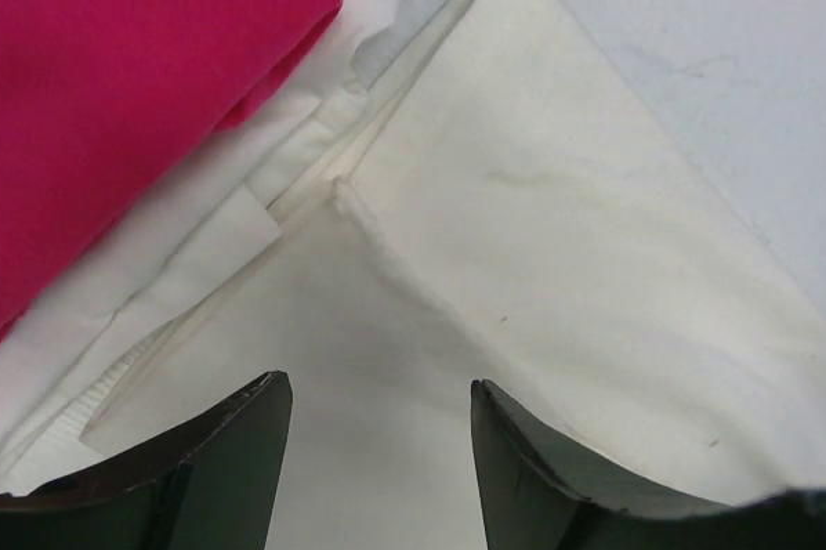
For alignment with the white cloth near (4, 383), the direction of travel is left.
